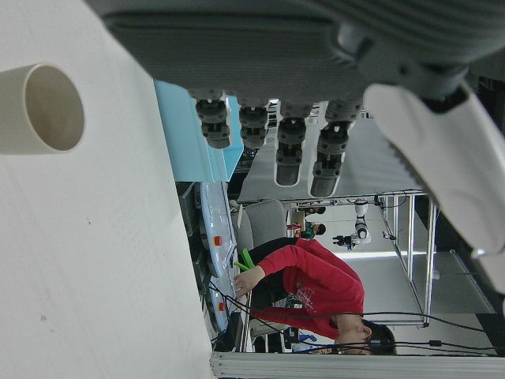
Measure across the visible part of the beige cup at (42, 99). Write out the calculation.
Real size ≈ 7.5 cm
Edges: (42, 63), (42, 153)
Size in pixels = 153 - 63 = 90 px
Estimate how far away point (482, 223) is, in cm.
7.5
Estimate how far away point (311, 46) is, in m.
0.075
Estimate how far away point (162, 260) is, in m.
0.739
